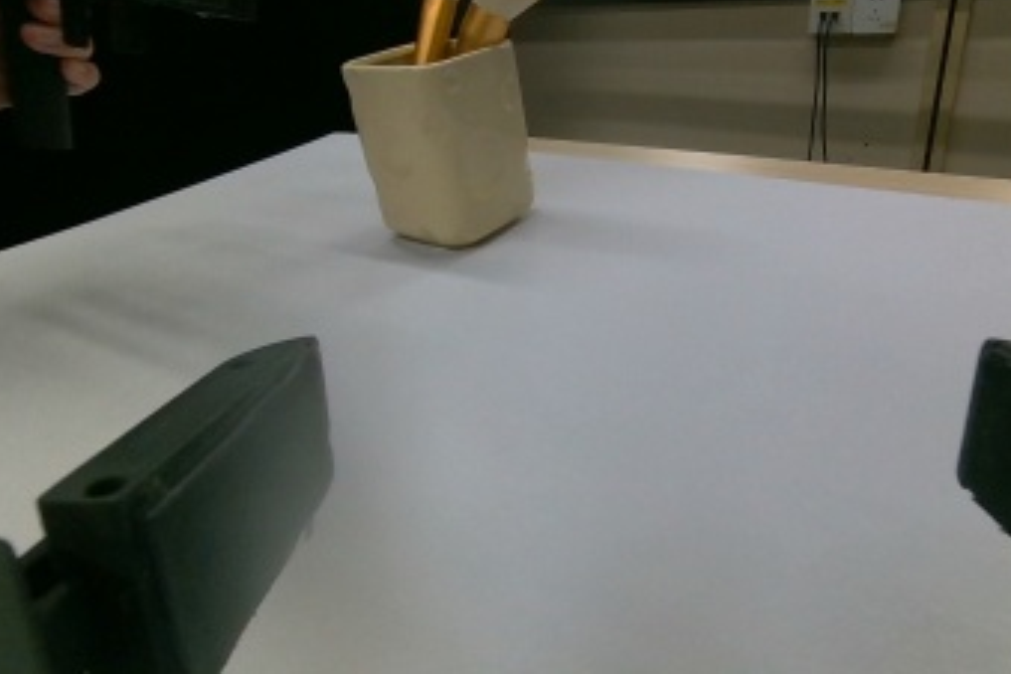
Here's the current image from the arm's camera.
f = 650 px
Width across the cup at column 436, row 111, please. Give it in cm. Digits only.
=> 9.6
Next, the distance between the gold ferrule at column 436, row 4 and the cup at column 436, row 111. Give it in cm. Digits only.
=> 6.7
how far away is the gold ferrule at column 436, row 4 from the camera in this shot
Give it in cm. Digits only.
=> 36.2
